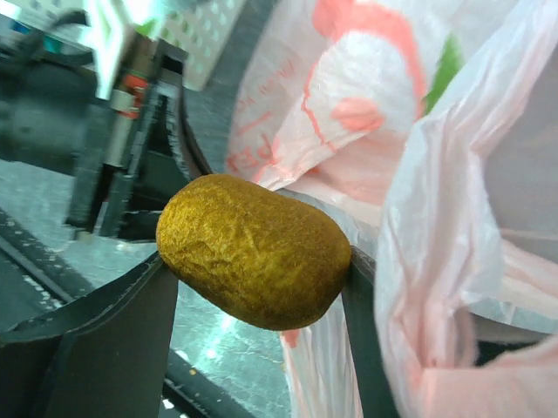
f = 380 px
- How long would the fruit be if I held it up to a ruler, in mm?
- Approx. 63 mm.
- width of the fruit, in mm?
- Approx. 42 mm.
- depth of the fruit
In mm, please.
- Approx. 109 mm.
